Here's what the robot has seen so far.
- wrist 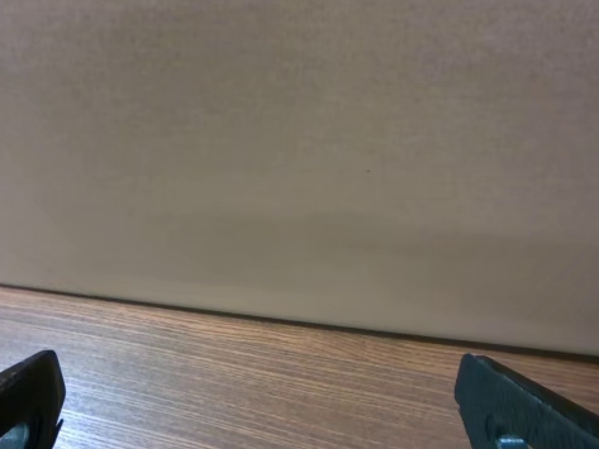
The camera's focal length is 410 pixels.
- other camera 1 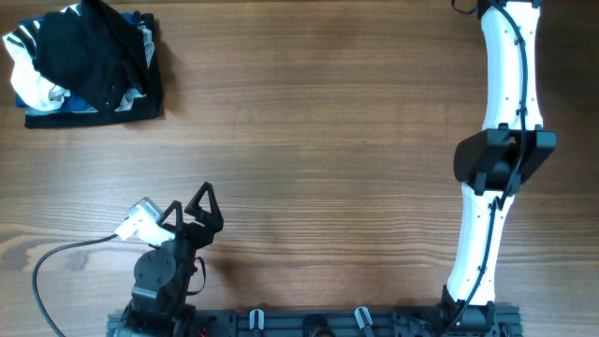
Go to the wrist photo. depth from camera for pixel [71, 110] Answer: 23.2 centimetres
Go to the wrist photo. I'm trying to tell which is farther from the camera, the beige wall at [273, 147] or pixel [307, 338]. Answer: pixel [307, 338]
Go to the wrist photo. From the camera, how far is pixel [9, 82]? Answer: 22.3 centimetres
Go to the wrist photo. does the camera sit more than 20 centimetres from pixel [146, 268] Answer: yes
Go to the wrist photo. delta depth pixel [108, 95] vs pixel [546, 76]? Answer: 3.5 centimetres
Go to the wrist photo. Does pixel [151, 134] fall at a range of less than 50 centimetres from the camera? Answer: yes
